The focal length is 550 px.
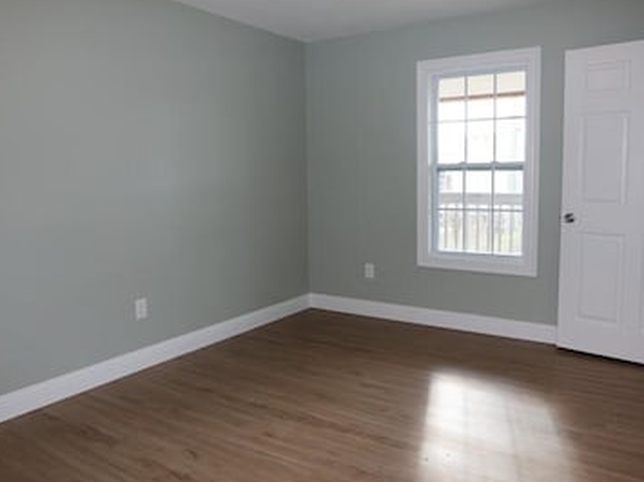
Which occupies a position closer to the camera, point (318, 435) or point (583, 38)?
point (318, 435)

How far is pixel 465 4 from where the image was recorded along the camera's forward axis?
3.85m

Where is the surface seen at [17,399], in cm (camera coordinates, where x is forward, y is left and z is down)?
(299, 164, 85)

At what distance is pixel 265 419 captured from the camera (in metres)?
2.93

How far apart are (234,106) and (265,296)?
160 cm

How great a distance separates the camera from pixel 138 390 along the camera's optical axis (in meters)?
3.32

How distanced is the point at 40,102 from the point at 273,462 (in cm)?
225

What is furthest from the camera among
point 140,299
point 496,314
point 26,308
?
point 496,314

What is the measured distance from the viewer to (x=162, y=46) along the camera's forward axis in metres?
3.65

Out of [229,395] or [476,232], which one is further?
[476,232]

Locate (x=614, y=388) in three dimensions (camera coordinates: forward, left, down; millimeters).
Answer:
(3244, -1722, 870)

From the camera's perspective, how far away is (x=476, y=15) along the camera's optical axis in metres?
4.10

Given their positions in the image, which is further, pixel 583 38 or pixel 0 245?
pixel 583 38

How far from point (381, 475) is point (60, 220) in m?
2.22

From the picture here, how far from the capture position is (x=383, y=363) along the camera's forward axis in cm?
373

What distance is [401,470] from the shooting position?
7.89 ft

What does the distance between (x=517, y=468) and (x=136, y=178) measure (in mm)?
2730

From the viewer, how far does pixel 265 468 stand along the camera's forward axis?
2.46m

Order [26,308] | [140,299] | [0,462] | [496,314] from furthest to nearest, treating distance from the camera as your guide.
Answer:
[496,314] > [140,299] > [26,308] > [0,462]

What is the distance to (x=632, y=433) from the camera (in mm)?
2692

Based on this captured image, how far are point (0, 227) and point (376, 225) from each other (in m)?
2.88

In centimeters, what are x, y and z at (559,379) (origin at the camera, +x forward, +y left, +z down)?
(339, -146, 85)

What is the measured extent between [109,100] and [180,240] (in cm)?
105
